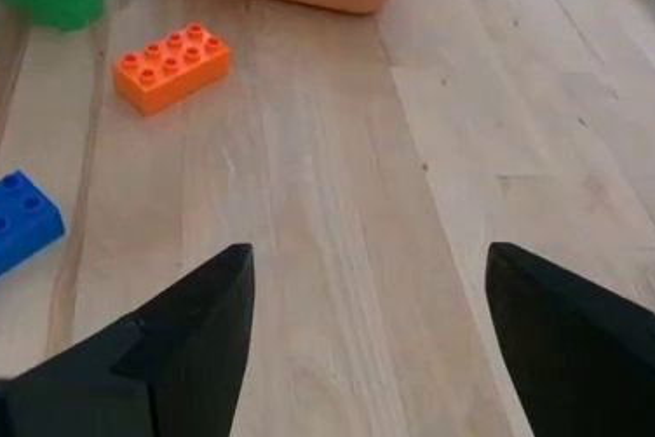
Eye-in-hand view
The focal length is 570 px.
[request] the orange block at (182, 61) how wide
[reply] About 35mm.
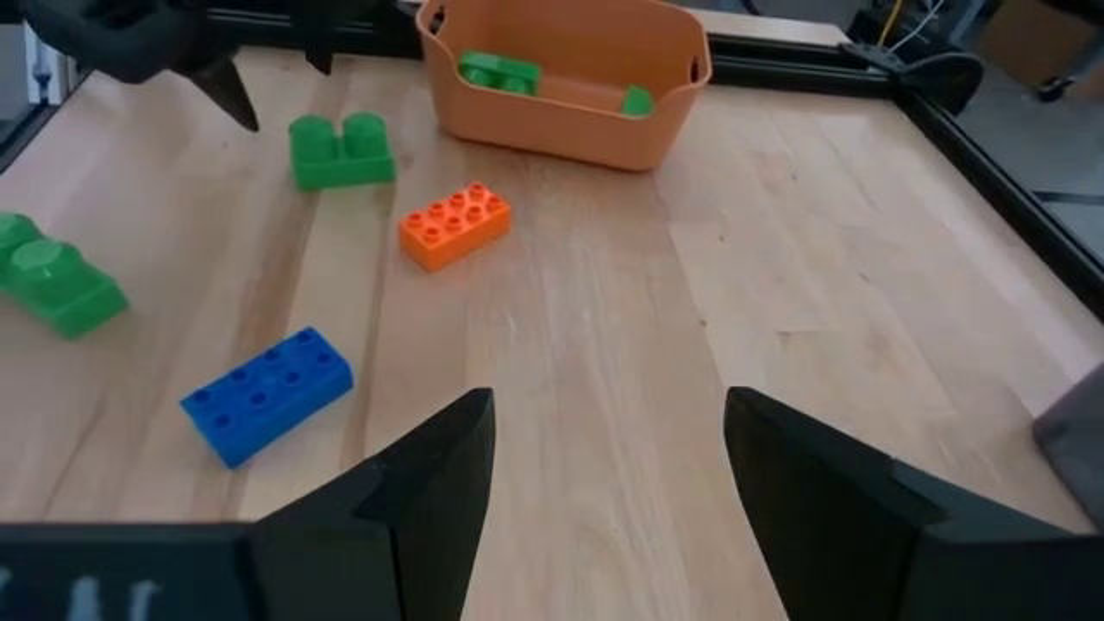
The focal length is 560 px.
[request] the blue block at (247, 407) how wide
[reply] About 35mm.
